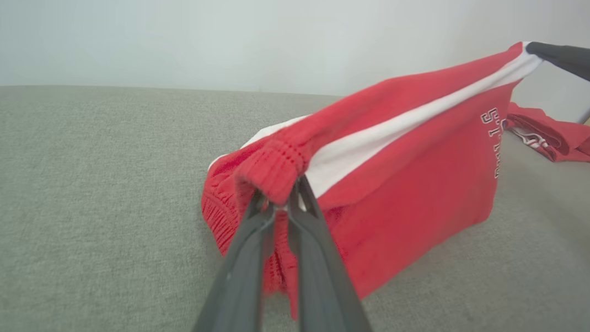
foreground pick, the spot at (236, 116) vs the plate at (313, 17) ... Plate not found.
the spot at (81, 95) distance from viewpoint ... 29.9 centimetres.
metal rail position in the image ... Not found.
measured distance the spot at (541, 197) to the spot at (242, 42) ... 52.9 centimetres.
the pale wall at (200, 21) camera depth ... 47.0 centimetres.
